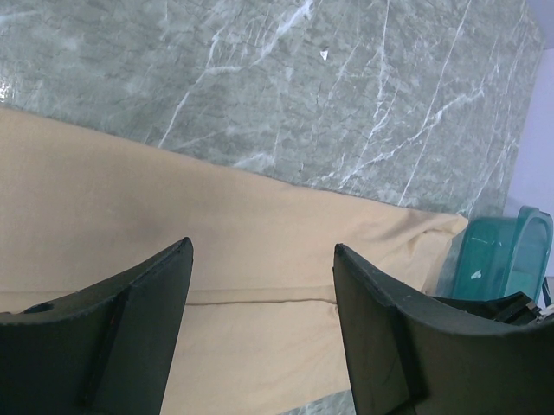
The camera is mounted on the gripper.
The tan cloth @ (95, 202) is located 120 millimetres from the end effector's fingertips.
